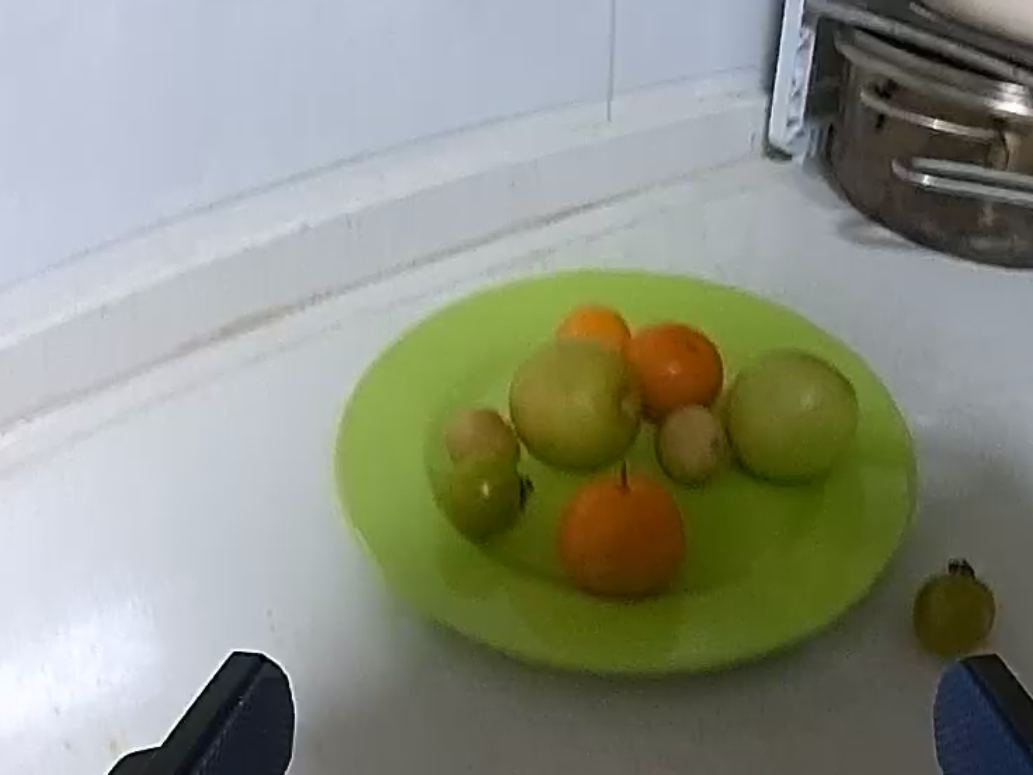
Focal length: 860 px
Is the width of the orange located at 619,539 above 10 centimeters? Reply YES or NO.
NO
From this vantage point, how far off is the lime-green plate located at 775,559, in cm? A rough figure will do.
Somewhere near 30 centimeters.
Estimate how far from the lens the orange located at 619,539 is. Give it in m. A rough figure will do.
0.27 meters, roughly.
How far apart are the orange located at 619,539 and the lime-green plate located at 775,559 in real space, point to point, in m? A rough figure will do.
Close to 0.06 meters.
